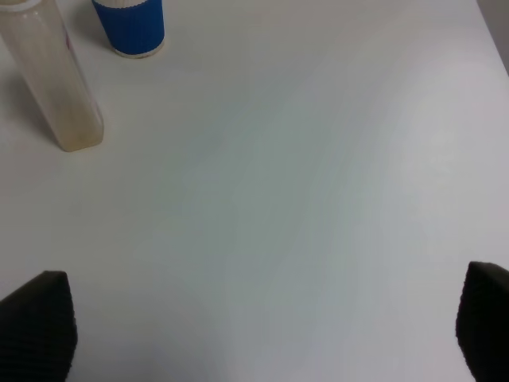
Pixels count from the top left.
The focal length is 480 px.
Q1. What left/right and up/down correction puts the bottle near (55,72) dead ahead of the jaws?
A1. Jog 14.6 centimetres to the left and 2.2 centimetres up.

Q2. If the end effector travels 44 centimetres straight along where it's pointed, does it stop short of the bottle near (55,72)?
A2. No

